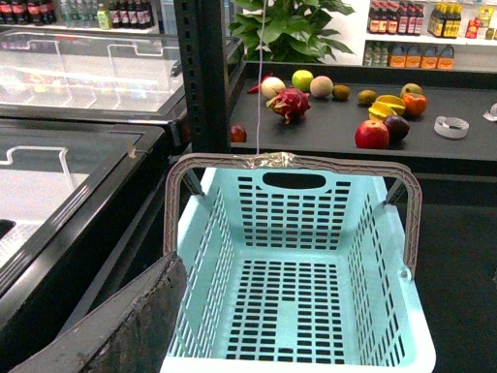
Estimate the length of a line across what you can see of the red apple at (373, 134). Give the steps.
Physical span ≈ 9.6 cm
Opposite edges: (355, 134), (388, 134)
Span in the image = 388 - 355 = 33 px
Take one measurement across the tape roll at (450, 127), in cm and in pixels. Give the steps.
Physical span ≈ 10.4 cm
Opposite edges: (434, 125), (467, 129)
Span in the image = √((467 - 434)² + (129 - 125)²) = 33 px
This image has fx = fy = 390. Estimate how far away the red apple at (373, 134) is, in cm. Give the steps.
Depth = focal length · physical span / span in the image = 390 · 9.6 / 33 = 113.5 cm
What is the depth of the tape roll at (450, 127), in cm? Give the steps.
Depth = focal length · physical span / span in the image = 390 · 10.4 / 33 = 122.9 cm
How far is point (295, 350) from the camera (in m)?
0.579
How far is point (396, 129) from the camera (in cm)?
116.2
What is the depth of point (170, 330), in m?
0.094
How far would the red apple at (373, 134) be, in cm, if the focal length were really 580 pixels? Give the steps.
Depth = focal length · physical span / span in the image = 580 · 9.6 / 33 = 168.7 cm
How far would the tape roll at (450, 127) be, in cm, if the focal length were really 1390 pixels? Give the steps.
Depth = focal length · physical span / span in the image = 1390 · 10.4 / 33 = 438.1 cm
